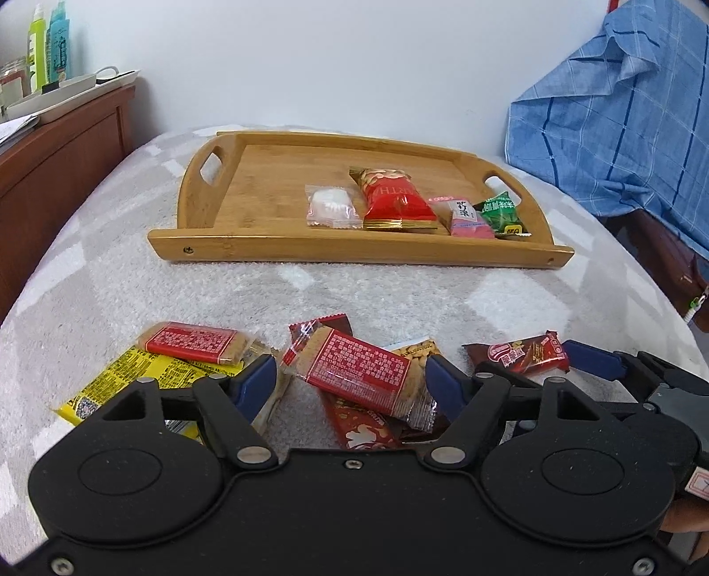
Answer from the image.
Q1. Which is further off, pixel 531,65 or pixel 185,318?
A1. Of pixel 531,65 and pixel 185,318, the one farther from the camera is pixel 531,65.

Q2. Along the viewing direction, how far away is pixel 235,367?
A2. From the lens, pixel 235,367 is about 0.165 m away.

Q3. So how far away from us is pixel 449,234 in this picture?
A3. From where the picture was taken, pixel 449,234 is about 0.296 m away.

